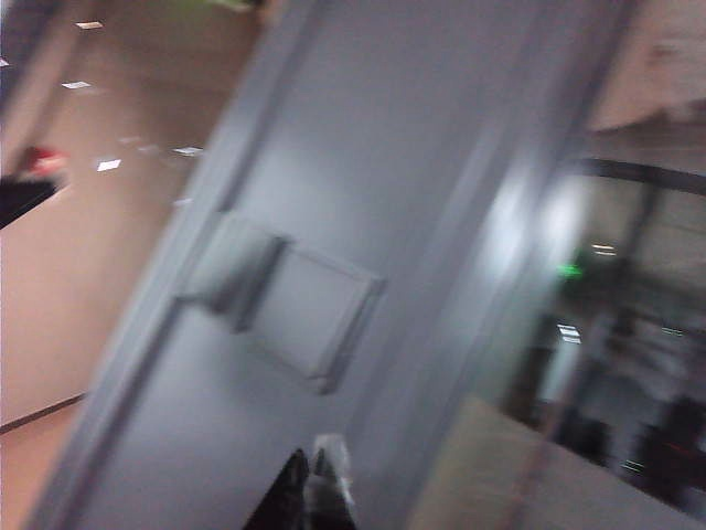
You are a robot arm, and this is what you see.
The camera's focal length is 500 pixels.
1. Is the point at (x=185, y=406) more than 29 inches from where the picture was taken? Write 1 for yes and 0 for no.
0
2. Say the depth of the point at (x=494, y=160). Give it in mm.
It's roughly 336 millimeters from the lens.
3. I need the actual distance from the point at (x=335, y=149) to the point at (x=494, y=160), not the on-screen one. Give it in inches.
Estimated: 5.6 inches.
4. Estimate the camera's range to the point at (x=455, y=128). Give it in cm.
Maybe 36.3 centimeters.
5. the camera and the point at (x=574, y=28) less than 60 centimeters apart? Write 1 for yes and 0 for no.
1
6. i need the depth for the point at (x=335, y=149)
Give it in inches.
About 16.5 inches from the camera.
